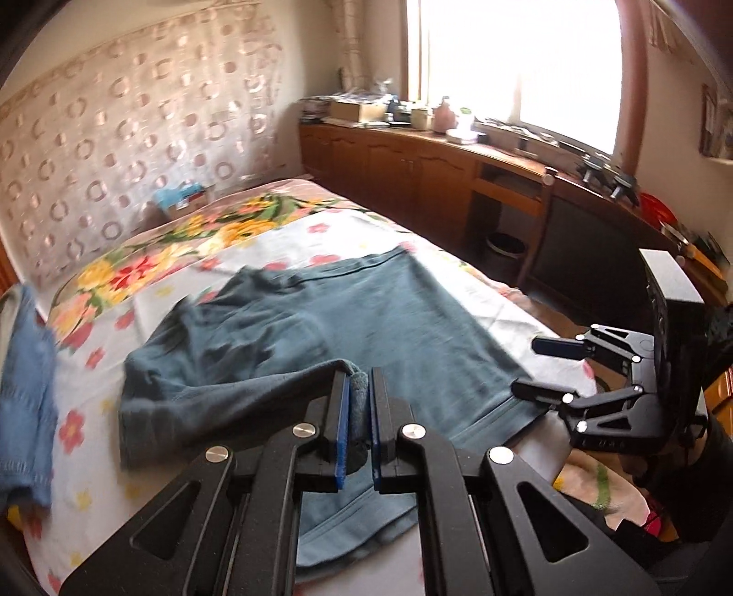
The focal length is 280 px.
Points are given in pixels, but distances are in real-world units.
Going straight from point <489, 255> to point <477, 171> covers 0.48 m.
In camera coordinates, point <278, 223> has a depth of 1.03 m.
The scene depth at point <159, 417> is 0.17 m.
In this image, the depth of point <489, 255> is roughly 1.38 m.
